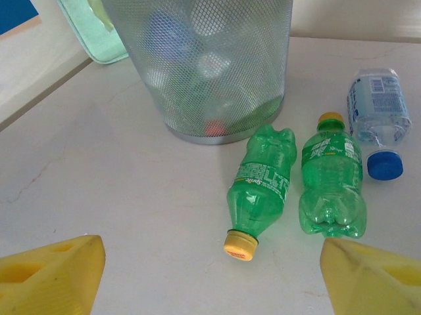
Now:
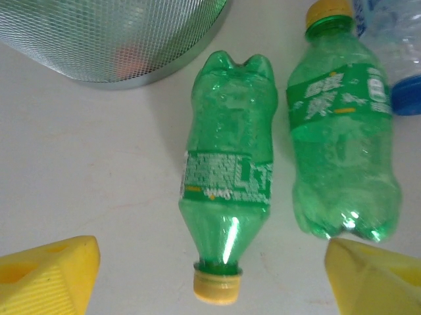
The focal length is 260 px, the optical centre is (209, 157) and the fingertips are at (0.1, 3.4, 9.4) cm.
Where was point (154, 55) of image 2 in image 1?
[229, 126]
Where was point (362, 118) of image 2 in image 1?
[339, 158]
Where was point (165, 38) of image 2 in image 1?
[238, 118]
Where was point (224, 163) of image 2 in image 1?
[260, 167]
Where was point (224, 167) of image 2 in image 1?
[259, 169]
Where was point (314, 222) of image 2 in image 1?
[309, 218]
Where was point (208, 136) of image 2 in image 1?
[253, 155]
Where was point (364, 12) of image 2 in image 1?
[352, 124]
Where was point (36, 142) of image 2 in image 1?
[142, 163]
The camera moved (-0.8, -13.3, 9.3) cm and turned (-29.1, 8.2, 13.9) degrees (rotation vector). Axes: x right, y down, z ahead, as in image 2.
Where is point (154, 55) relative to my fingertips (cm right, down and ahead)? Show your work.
In image 1: (229, 126)
Lens distortion: small
Without the rotation = (229, 126) rotated by (29.1, -8.2, -13.9) degrees = (163, -30)
Parallax in y = -30 − 55 = -85 px
Pixels from centre = -30 − 157 = -187 px
Depth = (focal length × move down − pixels from centre × move ahead) / parallax = (260 × (-13.3) − (-187) × 9.3) / (-85) = (-3458 − (-1739.1)) / (-85) = -1718.9 / (-85) = 20.2 cm
Right of the camera = (x − centre x) × depth / focal length = (154 − 209) × 20.2 / 260 = -4.3 cm
Down from the camera = (y − centre y) × depth / focal length = (55 − 157) × 20.2 / 260 = -7.9 cm
Offset = (right, down, depth) − fingertips = (-4.3, -7.9, 20.2) − (0.1, 3.4, 9.4) = (-4.4, -11.3, 10.8) cm
Between the fingers? no
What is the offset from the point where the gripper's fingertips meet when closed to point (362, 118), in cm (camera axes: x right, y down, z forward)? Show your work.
In image 1: (339, 158)
Lens distortion: small
Without the rotation = (339, 158) rotated by (29.1, -8.2, -13.9) degrees = (291, -13)
Parallax in y = -13 − 118 = -131 px
Pixels from centre = -13 − 157 = -170 px
Depth = (focal length × move down − pixels from centre × move ahead) / parallax = (260 × (-13.3) − (-170) × 9.3) / (-131) = (-3458 − (-1581)) / (-131) = -1877 / (-131) = 14.3 cm
Right of the camera = (x − centre x) × depth / focal length = (362 − 209) × 14.3 / 260 = 8.4 cm
Down from the camera = (y − centre y) × depth / focal length = (118 − 157) × 14.3 / 260 = -2.1 cm
Offset = (right, down, depth) − fingertips = (8.4, -2.1, 14.3) − (0.1, 3.4, 9.4) = (8.3, -5.5, 4.9) cm
Between the fingers? no
